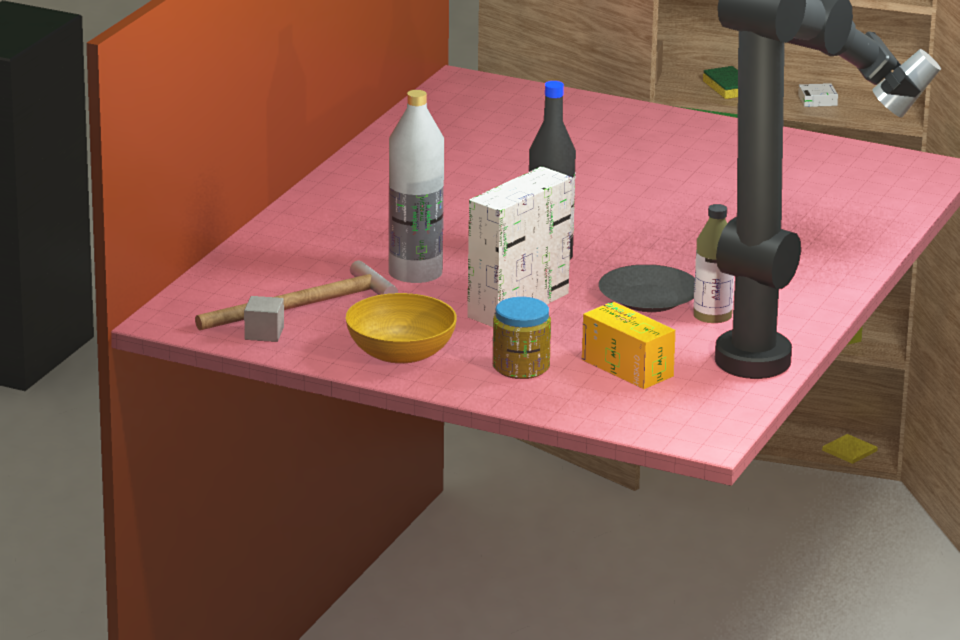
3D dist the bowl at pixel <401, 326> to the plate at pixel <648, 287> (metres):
0.43
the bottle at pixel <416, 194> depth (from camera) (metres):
5.61
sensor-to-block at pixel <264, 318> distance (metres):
5.46
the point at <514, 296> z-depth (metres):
5.54
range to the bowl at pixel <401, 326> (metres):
5.50
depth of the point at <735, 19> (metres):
5.14
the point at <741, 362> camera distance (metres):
5.38
